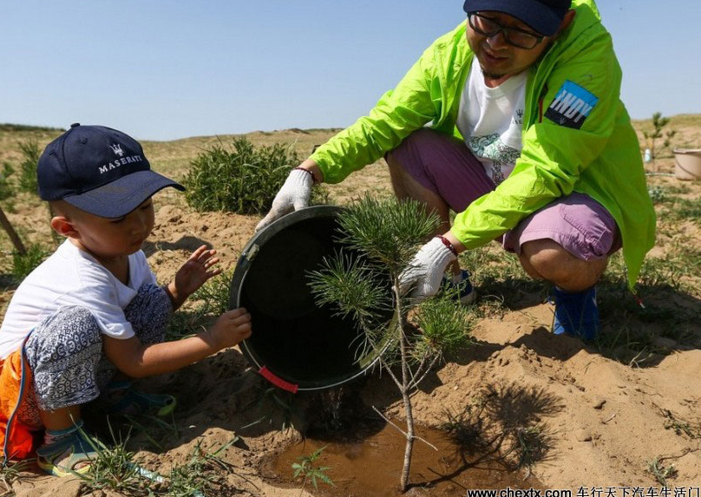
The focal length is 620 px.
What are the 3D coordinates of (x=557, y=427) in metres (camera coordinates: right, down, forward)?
(0.67, 0.58, 2.01)

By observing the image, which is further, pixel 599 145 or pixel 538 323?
pixel 538 323

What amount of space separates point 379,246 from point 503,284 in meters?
1.51

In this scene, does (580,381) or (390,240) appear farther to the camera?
(580,381)

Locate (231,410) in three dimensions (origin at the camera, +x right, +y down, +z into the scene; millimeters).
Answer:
(-425, 578, 2220)

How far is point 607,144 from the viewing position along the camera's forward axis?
2.37 meters

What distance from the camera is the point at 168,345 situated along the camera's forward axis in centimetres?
196

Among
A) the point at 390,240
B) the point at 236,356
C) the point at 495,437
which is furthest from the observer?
the point at 236,356

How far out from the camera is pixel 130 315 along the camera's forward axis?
2.21 meters

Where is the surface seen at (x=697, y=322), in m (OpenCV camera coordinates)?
(1.52, 0.32, 2.70)

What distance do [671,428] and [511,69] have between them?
1330 mm

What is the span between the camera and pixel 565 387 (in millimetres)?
2135

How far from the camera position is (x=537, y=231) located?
2.27m

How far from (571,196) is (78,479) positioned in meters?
1.90

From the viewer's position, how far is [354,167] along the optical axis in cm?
267

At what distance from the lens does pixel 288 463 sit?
6.74 ft

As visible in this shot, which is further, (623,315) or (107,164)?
(623,315)

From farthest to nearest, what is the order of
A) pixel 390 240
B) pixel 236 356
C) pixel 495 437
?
pixel 236 356 > pixel 495 437 > pixel 390 240

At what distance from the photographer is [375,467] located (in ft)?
6.70

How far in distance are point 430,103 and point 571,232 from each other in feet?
2.79

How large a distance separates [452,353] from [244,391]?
786 mm

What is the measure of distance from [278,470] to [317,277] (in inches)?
29.1

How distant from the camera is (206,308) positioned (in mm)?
2889
